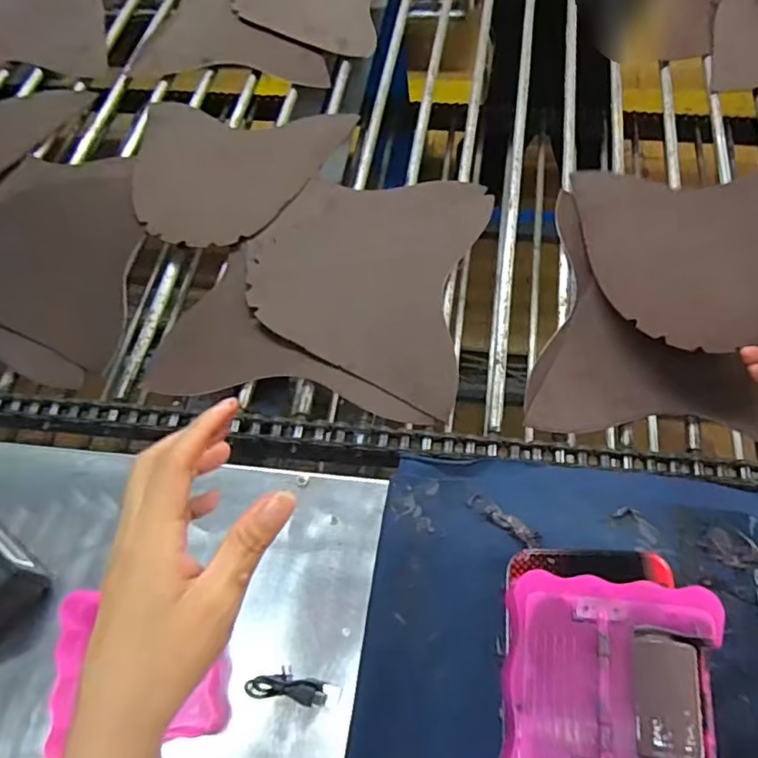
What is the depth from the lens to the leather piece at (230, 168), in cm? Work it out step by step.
Edge pixels: (146, 120), (352, 132)
True span across the line of sight ≈ 23.3 cm
Span in the image = √((352 - 146)² + (132 - 120)²) = 206 px
Focal length ≈ 590 px
Depth = focal length × true span / span in the image = 590 × 23.3 / 206 = 66.7 cm
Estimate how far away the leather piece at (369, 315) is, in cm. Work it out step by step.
Edge pixels: (247, 244), (473, 243)
True span across the line of sight ≈ 22.7 cm
Span in the image = √((473 - 247)² + (244 - 243)²) = 226 px
Depth = focal length × true span / span in the image = 590 × 22.7 / 226 = 59.3 cm
